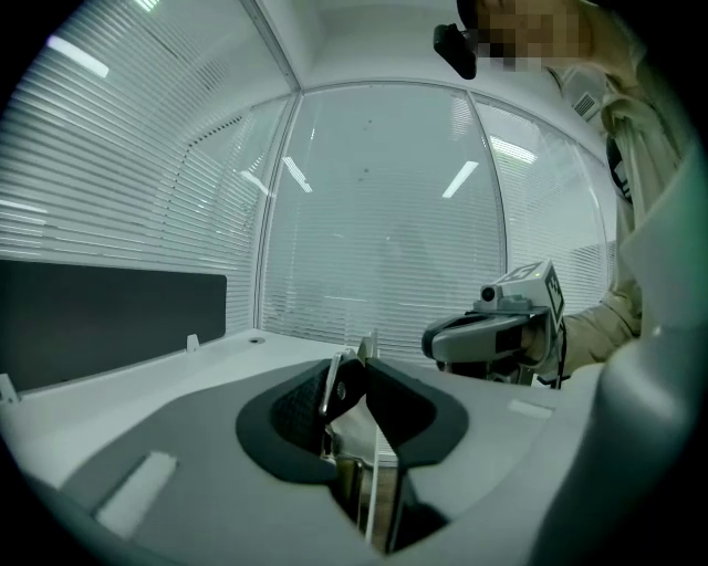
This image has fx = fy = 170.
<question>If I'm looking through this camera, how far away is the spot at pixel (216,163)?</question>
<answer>Depth: 44.7 centimetres.</answer>
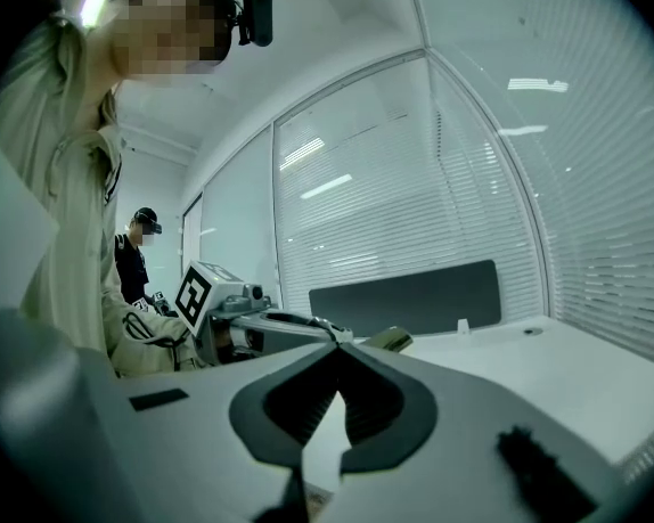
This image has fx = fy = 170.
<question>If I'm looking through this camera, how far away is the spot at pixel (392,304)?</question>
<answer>Depth: 65.0 centimetres.</answer>
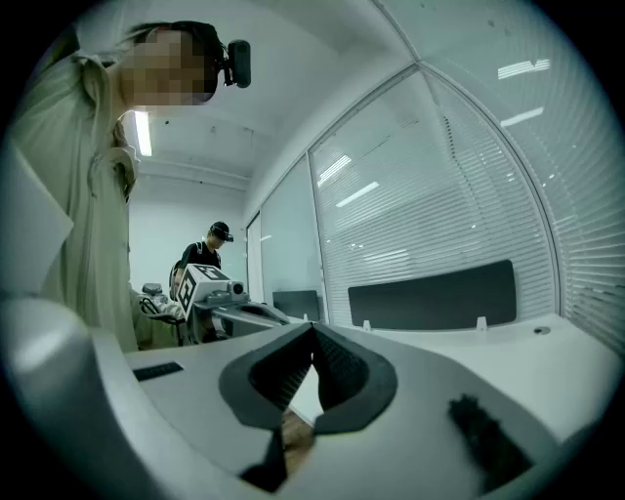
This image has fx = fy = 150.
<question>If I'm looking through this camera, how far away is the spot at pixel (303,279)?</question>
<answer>Depth: 122.3 centimetres.</answer>
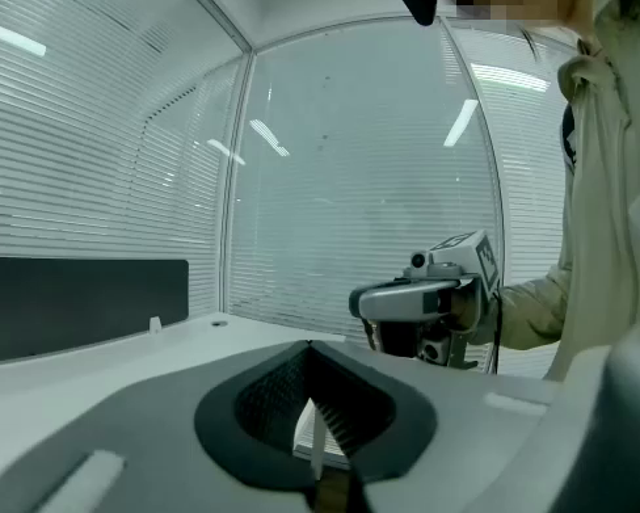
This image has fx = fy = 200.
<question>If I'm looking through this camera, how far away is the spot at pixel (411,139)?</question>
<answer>Depth: 68.9 centimetres.</answer>
